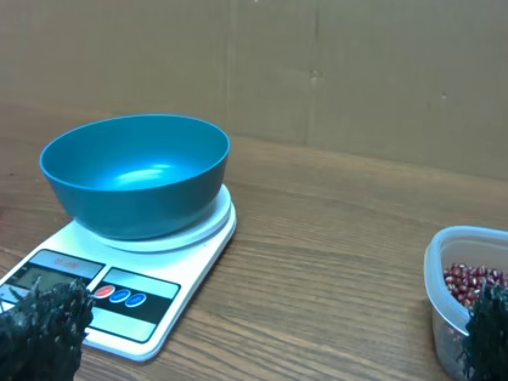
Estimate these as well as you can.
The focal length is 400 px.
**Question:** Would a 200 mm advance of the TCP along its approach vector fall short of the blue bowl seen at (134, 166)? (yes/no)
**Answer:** Yes

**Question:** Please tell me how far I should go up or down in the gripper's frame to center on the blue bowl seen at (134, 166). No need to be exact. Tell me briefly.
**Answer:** It's 0.12 m down.

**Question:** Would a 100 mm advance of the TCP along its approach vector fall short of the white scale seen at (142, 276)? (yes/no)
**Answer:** Yes

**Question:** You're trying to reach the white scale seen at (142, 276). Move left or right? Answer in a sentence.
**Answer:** Relative to the gripper, the white scale seen at (142, 276) is on the left.

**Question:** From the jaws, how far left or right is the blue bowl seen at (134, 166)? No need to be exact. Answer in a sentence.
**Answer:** With respect to the gripper tips, the lateral displacement of the blue bowl seen at (134, 166) is 0.17 m left.

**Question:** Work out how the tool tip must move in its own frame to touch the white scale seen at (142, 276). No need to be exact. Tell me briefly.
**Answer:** Shift 0.12 m left, 0.15 m down and 0.19 m forward.

